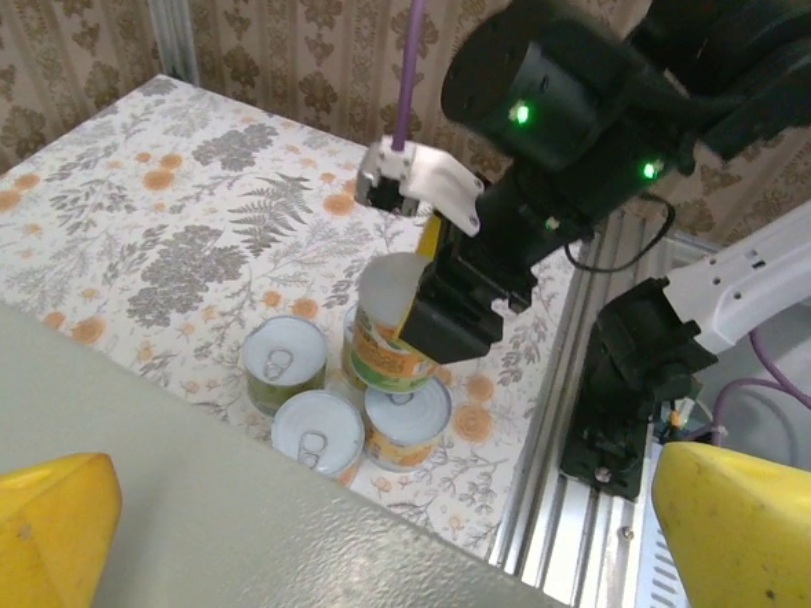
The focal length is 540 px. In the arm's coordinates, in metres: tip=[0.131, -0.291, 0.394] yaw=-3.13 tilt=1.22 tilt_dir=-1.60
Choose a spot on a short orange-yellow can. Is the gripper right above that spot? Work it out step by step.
Short orange-yellow can: at (394, 337)
Spot straight below the gripper: (372, 529)
Gap right in the image ≈ 0.027 m
Gap up in the image ≈ 0.170 m
Image right, in the arm's axes = (cos(yaw), sin(yaw)) = (cos(-3.13), sin(-3.13)) = (-1.000, -0.012)
Image up, in the arm's axes = (-sin(yaw), cos(yaw)) = (0.012, -1.000)
Move = gap right · image right + gap up · image up = 0.027 · (-1.000, -0.012) + 0.170 · (0.012, -1.000) = (-0.025, -0.170) m
Goal = tip + move = (0.131, -0.291) + (-0.025, -0.170) = (0.106, -0.461) m
Distance to move = √((-0.025)² + (-0.170)²) = 0.172 m
Lined up (within 0.02 m)? 0.172 ≥ 0.02, so no
